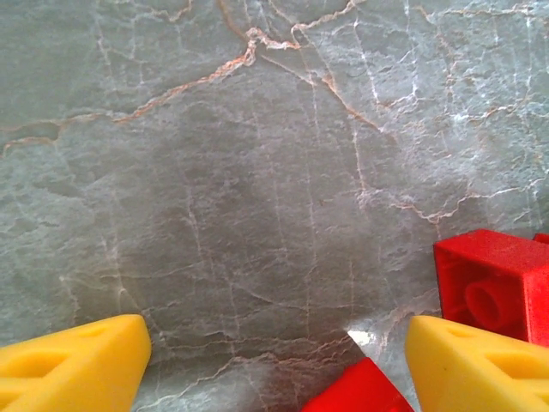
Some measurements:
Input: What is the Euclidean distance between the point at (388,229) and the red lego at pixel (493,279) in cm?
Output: Roughly 3.0 centimeters.
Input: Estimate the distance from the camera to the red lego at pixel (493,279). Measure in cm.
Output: Roughly 8.8 centimeters.
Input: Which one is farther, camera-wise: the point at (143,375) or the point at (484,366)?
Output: The point at (143,375).
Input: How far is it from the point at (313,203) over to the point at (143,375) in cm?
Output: Roughly 6.9 centimeters.
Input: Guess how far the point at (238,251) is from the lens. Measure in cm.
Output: Roughly 9.6 centimeters.
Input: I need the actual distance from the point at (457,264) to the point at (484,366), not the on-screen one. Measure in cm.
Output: Roughly 4.2 centimeters.
